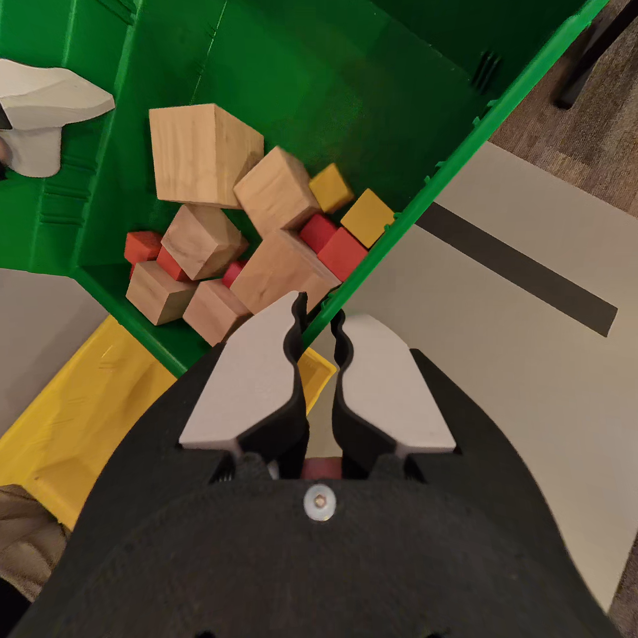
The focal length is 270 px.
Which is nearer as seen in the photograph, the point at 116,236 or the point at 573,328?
the point at 116,236

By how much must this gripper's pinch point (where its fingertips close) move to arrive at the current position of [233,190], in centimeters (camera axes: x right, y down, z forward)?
(-5.4, -7.1, 2.4)

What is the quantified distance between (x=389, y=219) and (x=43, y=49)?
0.203 meters

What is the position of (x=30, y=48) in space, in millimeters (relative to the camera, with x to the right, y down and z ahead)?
(-147, -138, 136)

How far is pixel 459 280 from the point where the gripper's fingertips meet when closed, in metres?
0.311

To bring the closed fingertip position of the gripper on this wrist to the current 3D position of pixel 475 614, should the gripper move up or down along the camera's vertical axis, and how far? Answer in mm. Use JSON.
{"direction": "down", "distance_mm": 52}

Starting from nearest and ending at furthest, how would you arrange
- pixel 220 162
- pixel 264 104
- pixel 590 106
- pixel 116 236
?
pixel 220 162
pixel 264 104
pixel 116 236
pixel 590 106

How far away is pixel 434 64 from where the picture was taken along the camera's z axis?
0.151 metres

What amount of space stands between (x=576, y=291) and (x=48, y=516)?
2.655ft

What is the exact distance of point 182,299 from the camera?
0.210m

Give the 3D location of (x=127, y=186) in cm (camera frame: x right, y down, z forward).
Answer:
(-14.5, -10.1, 20.3)

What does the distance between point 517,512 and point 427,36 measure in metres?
0.216

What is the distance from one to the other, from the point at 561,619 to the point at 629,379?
49.2 cm

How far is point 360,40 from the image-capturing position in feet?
0.522

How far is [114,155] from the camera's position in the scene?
0.187 metres

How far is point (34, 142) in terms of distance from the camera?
5.91 inches

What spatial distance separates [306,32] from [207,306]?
187mm

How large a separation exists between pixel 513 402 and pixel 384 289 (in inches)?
8.72

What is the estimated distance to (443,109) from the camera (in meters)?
0.155

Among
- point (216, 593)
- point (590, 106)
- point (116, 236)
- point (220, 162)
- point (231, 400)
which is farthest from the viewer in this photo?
point (590, 106)

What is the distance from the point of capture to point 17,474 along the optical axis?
0.888 ft

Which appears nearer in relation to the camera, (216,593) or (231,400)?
(216,593)

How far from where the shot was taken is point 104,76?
160 millimetres

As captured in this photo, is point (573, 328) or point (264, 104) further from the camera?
point (573, 328)

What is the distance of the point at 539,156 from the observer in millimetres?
1208

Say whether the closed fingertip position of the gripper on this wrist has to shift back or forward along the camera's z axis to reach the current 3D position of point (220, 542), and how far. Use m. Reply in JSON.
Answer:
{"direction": "back", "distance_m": 0.099}

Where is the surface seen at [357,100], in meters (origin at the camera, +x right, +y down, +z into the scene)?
(0.024, -0.137, 0.167)
